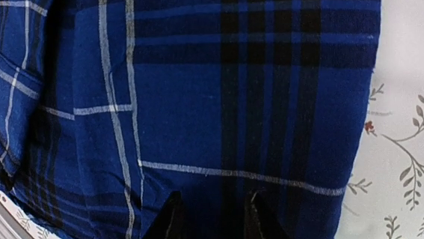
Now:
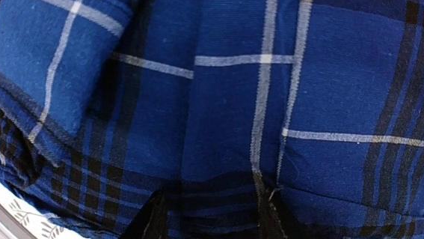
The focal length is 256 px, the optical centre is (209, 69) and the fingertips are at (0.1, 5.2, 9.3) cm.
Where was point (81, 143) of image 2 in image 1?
[35, 165]
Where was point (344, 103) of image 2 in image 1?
[180, 140]
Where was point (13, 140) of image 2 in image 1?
out of view
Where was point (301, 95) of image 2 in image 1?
[142, 134]
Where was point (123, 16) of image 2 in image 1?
[36, 85]
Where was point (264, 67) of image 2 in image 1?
[114, 114]
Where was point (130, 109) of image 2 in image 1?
[56, 142]
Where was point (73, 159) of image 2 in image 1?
[31, 176]
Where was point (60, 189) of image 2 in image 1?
[29, 197]
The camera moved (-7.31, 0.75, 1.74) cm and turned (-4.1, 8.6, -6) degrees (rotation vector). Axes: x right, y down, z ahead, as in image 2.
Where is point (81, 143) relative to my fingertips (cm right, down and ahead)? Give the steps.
In image 1: (35, 165)
Lens distortion: too large to triangulate
Depth ~ 8.6 cm
Right of the camera ~ -4.9 cm
Down from the camera ~ 2.8 cm
From the fingertips = (right, down, depth) - fingertips = (-4.9, 2.8, 8.6) - (0.1, 5.2, 9.3) = (-5.0, -2.4, -0.7) cm
Would closing now pinch that exact spot? no
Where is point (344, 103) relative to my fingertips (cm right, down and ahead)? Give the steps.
In image 1: (180, 140)
Lens distortion: too large to triangulate
Depth ~ 7.4 cm
Right of the camera ~ 4.3 cm
Down from the camera ~ 1.1 cm
From the fingertips = (right, down, depth) - fingertips = (4.3, 1.1, 7.4) - (0.1, 5.2, 9.3) = (4.2, -4.1, -1.9) cm
Would closing now pinch that exact spot? no
